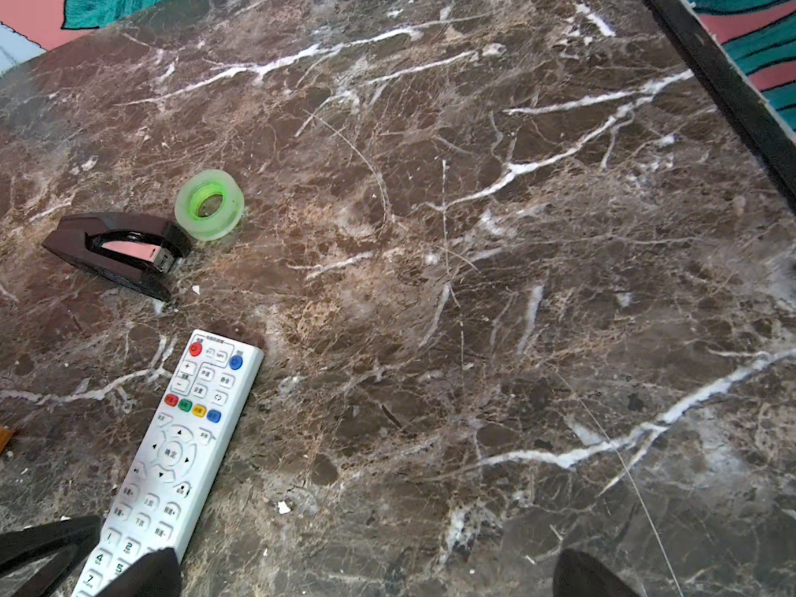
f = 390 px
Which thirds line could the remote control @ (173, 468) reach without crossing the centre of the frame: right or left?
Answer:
Left.
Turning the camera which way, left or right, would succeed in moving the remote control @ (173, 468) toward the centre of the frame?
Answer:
Left.
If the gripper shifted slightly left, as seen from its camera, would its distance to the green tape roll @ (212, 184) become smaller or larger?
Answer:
Smaller.
